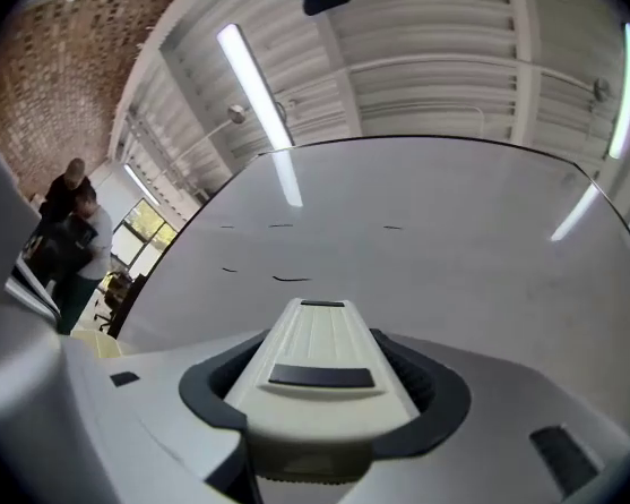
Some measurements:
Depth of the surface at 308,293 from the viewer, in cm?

17.7

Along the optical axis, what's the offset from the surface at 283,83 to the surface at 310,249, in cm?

-89.5

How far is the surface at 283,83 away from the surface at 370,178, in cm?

165.4

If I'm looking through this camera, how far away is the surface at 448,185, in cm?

23.3

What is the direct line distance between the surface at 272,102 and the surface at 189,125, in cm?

131.1

